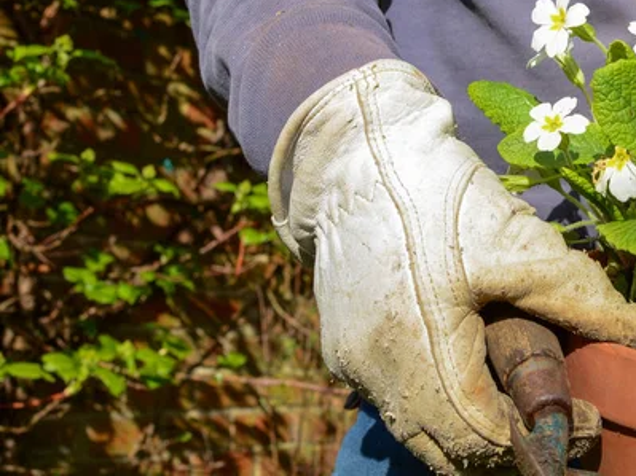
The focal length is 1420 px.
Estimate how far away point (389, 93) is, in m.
0.815
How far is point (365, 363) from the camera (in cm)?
78.7
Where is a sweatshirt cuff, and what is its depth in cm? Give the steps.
Pixel: (297, 70)
Edges: (233, 129), (361, 13)
Span in the image = √((361 - 233)² + (129 - 13)²) = 173 px
Physical span ≈ 10.4 cm
Depth = focal length · physical span / span in the image = 1420 · 10.4 / 173 = 85.4 cm
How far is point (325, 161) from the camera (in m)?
0.824
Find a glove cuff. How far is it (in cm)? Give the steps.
Pixel: (310, 115)
Edges: (270, 206), (388, 59)
Span in the image = √((388 - 270)² + (206 - 59)²) = 189 px
Physical span ≈ 11.0 cm
Depth = focal length · physical span / span in the image = 1420 · 11.0 / 189 = 82.6 cm
